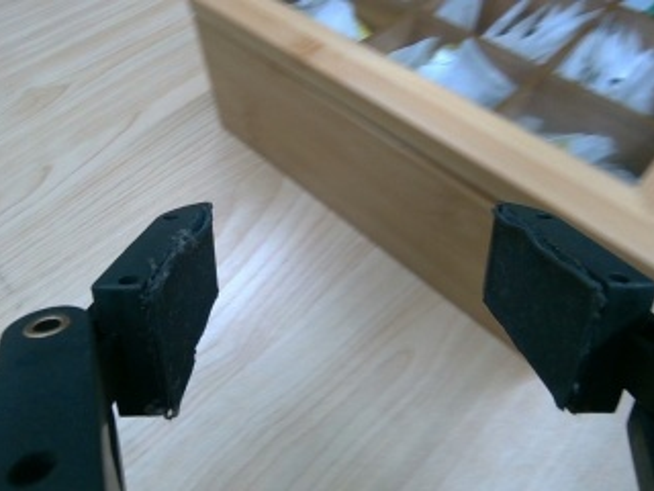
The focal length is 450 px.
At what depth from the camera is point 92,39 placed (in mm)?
332

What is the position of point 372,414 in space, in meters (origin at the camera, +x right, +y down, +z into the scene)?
(0.020, 0.072, 0.189)

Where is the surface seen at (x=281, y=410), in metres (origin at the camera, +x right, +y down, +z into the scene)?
(-0.020, 0.071, 0.190)

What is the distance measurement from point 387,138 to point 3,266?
20.7 cm

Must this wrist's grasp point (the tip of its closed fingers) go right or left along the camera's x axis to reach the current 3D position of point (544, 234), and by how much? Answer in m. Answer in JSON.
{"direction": "right", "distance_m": 0.034}

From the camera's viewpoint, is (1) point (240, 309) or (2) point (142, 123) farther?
(2) point (142, 123)

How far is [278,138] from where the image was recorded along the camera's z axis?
235 millimetres

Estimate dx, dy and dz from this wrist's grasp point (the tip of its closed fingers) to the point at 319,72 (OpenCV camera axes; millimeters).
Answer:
(-12, -71, 66)

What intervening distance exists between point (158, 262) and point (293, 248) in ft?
0.508

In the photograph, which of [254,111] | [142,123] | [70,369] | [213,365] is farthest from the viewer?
[142,123]

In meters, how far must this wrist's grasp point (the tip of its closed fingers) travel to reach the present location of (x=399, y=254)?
0.113

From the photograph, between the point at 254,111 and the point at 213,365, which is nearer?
the point at 213,365

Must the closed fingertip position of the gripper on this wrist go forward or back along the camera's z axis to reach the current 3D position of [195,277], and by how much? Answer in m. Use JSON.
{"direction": "back", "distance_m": 0.021}

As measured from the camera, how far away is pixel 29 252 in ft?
0.762

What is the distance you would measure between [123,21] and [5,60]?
0.293 feet

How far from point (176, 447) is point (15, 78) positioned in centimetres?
28.4

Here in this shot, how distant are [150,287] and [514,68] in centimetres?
19.1

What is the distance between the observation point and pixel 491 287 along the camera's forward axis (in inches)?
4.12

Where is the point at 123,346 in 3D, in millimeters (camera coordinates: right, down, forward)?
(-34, 17, 73)

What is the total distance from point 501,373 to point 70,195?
0.810ft

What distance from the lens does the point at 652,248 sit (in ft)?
0.431

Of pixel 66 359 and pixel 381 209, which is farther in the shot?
pixel 381 209

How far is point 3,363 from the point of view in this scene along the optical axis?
6.2 centimetres

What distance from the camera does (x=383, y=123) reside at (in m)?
0.170

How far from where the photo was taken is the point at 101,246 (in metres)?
0.234

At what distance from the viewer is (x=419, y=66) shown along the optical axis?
8.17 inches

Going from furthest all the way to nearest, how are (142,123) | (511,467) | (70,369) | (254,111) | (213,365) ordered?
(142,123) → (254,111) → (213,365) → (511,467) → (70,369)
